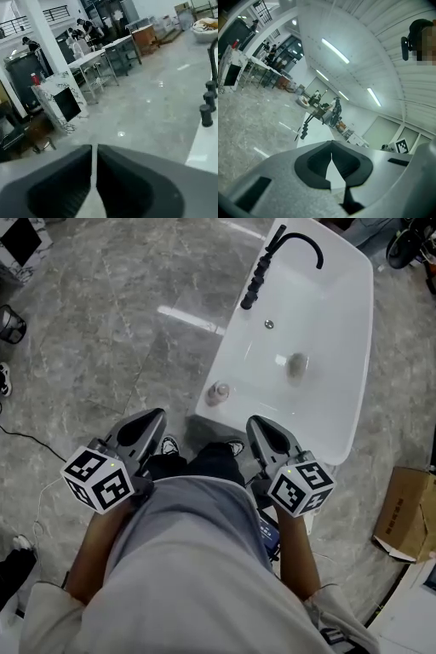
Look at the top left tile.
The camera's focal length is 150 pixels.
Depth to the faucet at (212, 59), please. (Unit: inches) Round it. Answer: The faucet at (212, 59) sits about 28 inches away.
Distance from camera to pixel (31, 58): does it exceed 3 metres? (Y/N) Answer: N
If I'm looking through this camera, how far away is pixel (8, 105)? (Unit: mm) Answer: The camera is 1562 millimetres from pixel (8, 105).
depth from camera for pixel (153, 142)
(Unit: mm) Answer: I'd say 1452 millimetres.
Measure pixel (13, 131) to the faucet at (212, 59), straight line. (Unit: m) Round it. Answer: 2.57 metres
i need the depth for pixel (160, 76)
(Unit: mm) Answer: It's roughly 2611 millimetres from the lens.
